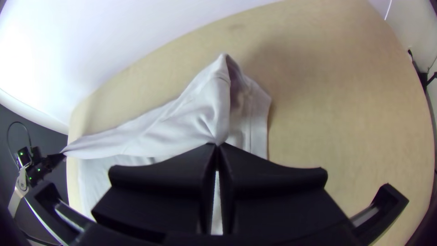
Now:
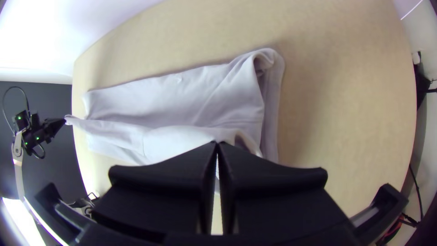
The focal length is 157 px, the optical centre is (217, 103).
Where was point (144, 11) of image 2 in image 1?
[131, 66]
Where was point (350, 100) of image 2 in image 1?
[351, 120]
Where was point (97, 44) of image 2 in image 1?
[91, 97]
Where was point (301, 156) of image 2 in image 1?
hidden
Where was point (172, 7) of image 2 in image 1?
[155, 61]
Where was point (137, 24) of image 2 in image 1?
[124, 79]
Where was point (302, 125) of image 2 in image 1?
[298, 164]
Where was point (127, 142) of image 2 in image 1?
hidden
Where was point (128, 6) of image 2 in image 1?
[117, 60]
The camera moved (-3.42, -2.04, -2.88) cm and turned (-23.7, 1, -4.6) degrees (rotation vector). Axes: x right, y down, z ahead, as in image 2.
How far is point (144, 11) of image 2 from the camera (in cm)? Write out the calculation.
Same point in image 1: (131, 66)
Lens distortion: too large to triangulate
Depth ≈ 31.1 cm
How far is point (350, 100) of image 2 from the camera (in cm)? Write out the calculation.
Same point in image 1: (351, 120)
Lens distortion: too large to triangulate
Depth ≈ 16.5 cm
